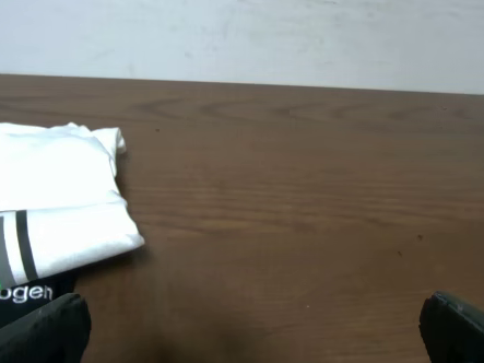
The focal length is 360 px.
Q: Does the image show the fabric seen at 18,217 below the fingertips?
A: no
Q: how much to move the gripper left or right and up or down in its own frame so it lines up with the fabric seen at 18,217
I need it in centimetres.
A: left by 15.0cm, down by 4.3cm
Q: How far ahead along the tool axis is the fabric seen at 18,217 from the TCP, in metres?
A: 0.120m
